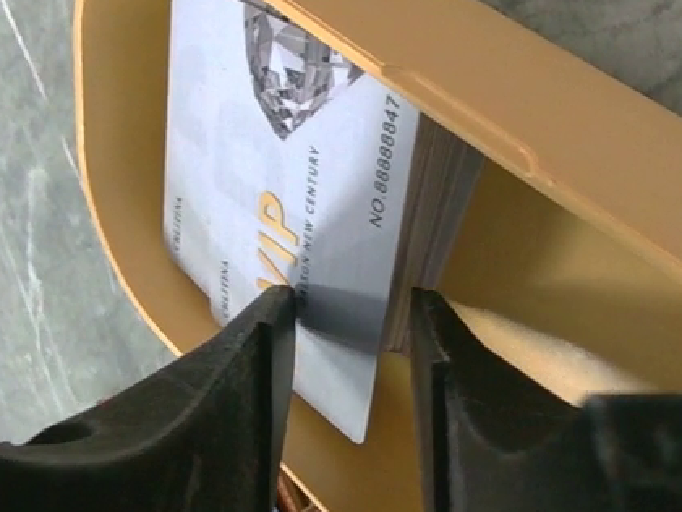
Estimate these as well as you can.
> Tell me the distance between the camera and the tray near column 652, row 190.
8.2 centimeters, roughly.
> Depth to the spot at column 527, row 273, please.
Roughly 14.0 centimeters.
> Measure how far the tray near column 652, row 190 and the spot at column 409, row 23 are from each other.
My estimate is 4.4 centimeters.
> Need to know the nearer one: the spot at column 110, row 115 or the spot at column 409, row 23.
The spot at column 409, row 23 is nearer the lens.
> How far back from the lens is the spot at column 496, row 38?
The spot at column 496, row 38 sits about 10.6 centimeters away.
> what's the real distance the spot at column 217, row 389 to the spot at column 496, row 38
6.6 centimeters or so.
